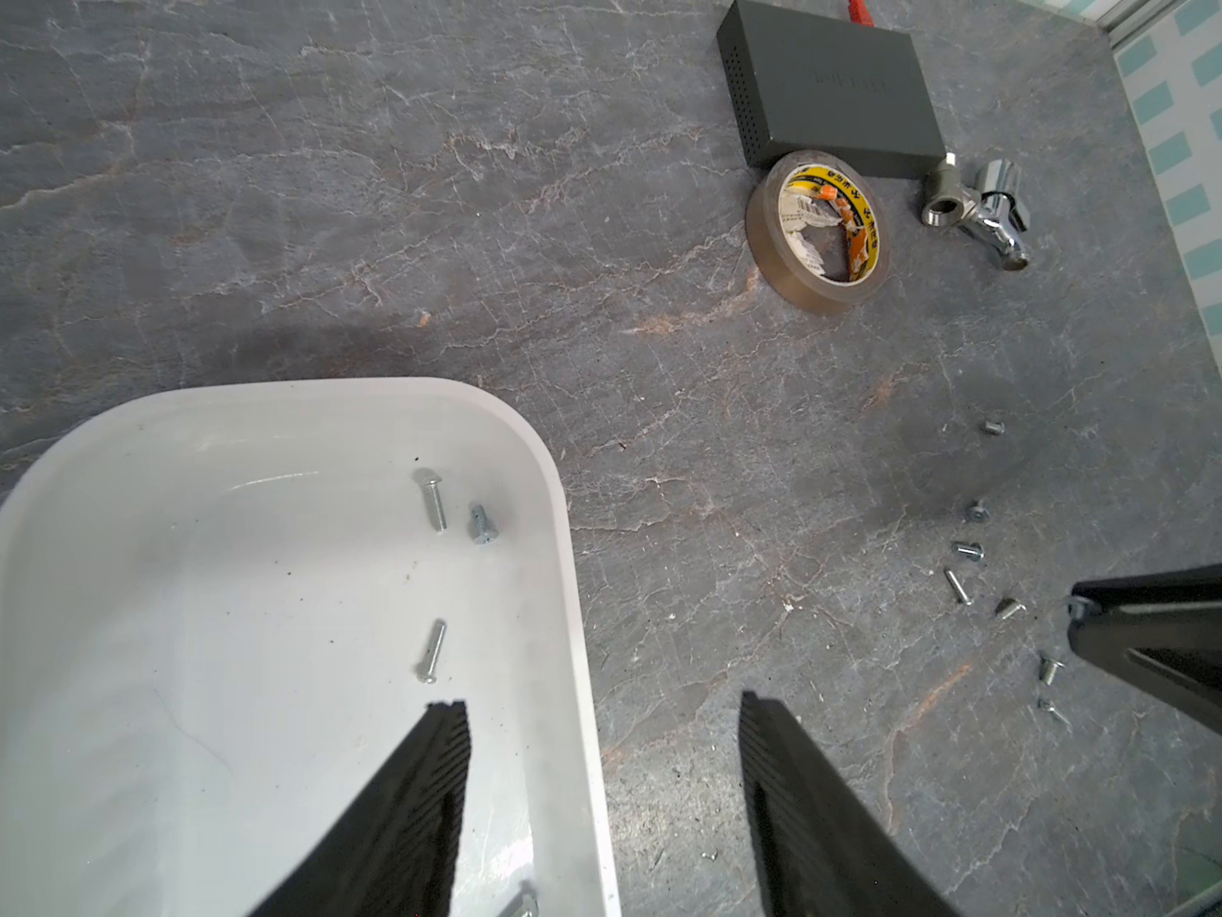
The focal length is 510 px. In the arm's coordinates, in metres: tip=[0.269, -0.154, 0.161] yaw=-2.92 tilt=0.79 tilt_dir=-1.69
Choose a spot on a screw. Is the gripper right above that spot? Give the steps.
Screw: at (439, 628)
Spot straight below the gripper: (493, 654)
Error right in the picture ≈ -0.024 m
Error up in the picture ≈ 0.011 m
Picture right, in the arm's axes = (cos(yaw), sin(yaw)) = (cos(-2.92), sin(-2.92)) = (-0.976, -0.220)
Picture up, in the arm's axes = (-sin(yaw), cos(yaw)) = (0.220, -0.976)
Move = error right × picture right + error up × picture up = -0.024 × (-0.976, -0.220) + 0.011 × (0.220, -0.976) = (0.026, -0.005) m
Target = tip + move = (0.269, -0.154) + (0.026, -0.005) = (0.295, -0.159) m
Distance to move = √(0.026² + (-0.005)²) = 0.026 m
Lined up (within 0.02 m)? 0.026 ≥ 0.02, so no
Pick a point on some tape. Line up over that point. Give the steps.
Tape: at (811, 192)
Spot straight below the gripper: (493, 654)
Error right in the picture ≈ 0.193 m
Error up in the picture ≈ 0.265 m
Picture right, in the arm's axes = (cos(yaw), sin(yaw)) = (cos(-2.92), sin(-2.92)) = (-0.976, -0.220)
Picture up, in the arm's axes = (-sin(yaw), cos(yaw)) = (0.220, -0.976)
Move = error right × picture right + error up × picture up = 0.193 × (-0.976, -0.220) + 0.265 × (0.220, -0.976) = (-0.130, -0.301) m
Target = tip + move = (0.269, -0.154) + (-0.130, -0.301) = (0.139, -0.455) m
Distance to move = √((-0.130)² + (-0.301)²) = 0.328 m
Lined up before moving (within 0.02 m)? 0.328 ≥ 0.02, so no
